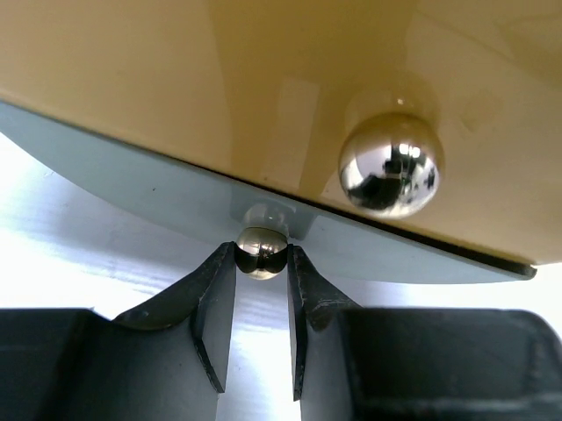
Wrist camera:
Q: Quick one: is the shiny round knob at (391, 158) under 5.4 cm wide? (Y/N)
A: Y.
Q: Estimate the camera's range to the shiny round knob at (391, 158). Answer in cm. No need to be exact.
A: 7 cm.
